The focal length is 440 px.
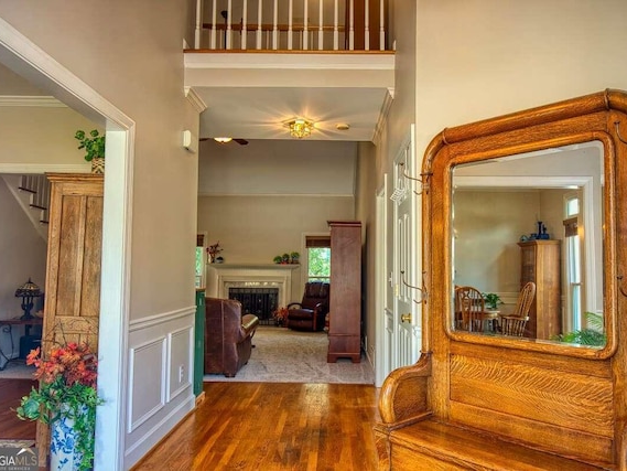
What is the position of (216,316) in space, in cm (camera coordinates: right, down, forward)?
(-112, 93, 516)

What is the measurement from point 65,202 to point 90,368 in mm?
1044

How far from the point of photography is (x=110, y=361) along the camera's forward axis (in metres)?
2.57

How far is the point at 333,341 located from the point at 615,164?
492 centimetres

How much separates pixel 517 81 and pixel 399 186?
47.6 inches

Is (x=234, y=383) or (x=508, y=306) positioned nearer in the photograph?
(x=508, y=306)

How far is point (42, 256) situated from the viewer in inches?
240

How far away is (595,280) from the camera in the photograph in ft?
4.87

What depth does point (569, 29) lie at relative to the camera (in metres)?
1.96

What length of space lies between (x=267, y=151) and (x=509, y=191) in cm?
788

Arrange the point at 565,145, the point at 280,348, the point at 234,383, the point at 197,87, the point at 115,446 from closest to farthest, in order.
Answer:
1. the point at 565,145
2. the point at 115,446
3. the point at 197,87
4. the point at 234,383
5. the point at 280,348

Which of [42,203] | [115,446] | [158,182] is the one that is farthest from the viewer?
[42,203]

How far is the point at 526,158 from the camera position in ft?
5.47

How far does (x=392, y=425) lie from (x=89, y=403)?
173 centimetres

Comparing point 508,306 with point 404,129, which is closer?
point 508,306

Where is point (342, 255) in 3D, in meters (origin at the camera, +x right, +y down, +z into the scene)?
(0.40, 0.27, 6.11)

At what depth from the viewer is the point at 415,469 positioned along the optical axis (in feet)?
5.22

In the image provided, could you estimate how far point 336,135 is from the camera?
519 centimetres

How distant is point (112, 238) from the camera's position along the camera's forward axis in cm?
263

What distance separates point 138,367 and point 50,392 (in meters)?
0.52

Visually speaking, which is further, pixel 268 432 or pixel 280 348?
pixel 280 348

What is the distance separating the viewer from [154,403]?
314cm

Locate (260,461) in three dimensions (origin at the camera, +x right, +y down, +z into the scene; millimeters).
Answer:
(-341, 1459, 2875)
